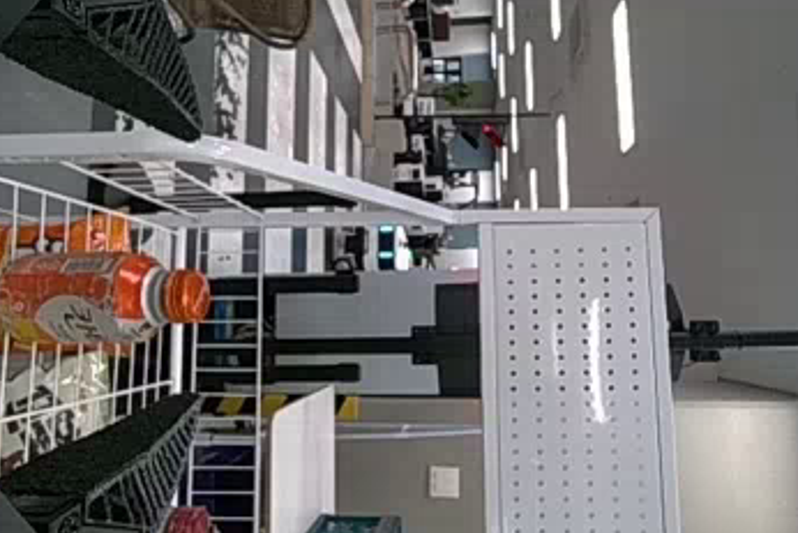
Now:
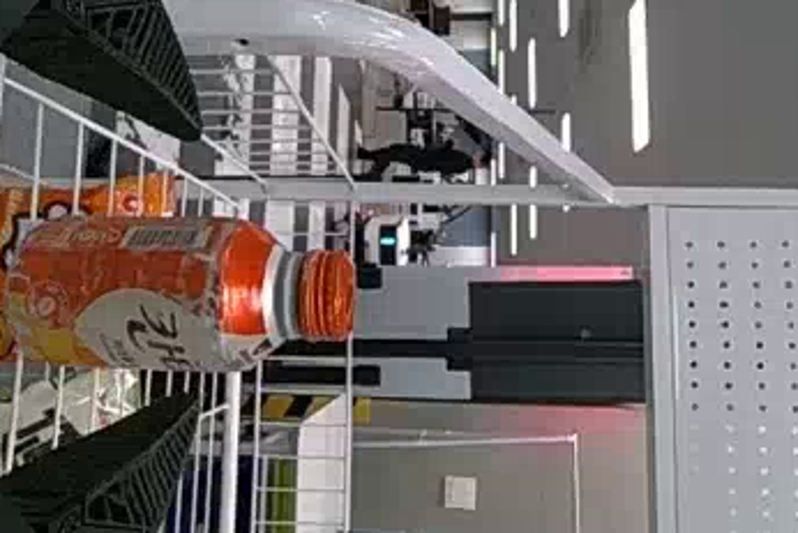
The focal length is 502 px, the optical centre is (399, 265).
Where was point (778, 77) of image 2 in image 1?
[745, 78]
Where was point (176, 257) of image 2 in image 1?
[90, 276]
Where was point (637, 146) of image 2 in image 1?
[624, 146]
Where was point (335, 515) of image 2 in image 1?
[317, 499]
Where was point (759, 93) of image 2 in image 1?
[730, 94]
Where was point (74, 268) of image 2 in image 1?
[34, 284]
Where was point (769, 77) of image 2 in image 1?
[737, 78]
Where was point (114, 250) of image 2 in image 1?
[56, 273]
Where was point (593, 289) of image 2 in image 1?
hidden
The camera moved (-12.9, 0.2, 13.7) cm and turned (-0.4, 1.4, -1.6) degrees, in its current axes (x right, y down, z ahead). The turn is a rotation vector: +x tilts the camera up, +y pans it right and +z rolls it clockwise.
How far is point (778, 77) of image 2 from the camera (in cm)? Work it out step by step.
Match in image 1: (745, 78)
Lens distortion: small
Without the rotation = (745, 78) rotated by (0.4, -1.4, 1.6) degrees = (733, 87)
Disparity in x = 733 - 778 = -45 px
Pixels from centre = 733 - 399 = 334 px
Depth = (focal length * move right - pixels from centre * move ahead) / disparity = (502 * (-12.9) - 334 * 13.7) / (-45) = (-6475.8 - 4575.8) / (-45) = -11051.6 / (-45) = 245.6 cm
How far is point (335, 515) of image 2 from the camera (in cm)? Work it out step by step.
Match in image 1: (317, 499)
Lens distortion: small
Without the rotation = (317, 499) rotated by (0.4, -1.4, 1.6) degrees = (298, 493)
Disparity in x = 298 - 335 = -37 px
Pixels from centre = 298 - 399 = -101 px
Depth = (focal length * move right - pixels from centre * move ahead) / disparity = (502 * (-12.9) - (-101) * 13.7) / (-37) = (-6475.8 - (-1383.7)) / (-37) = -5092.1 / (-37) = 137.6 cm
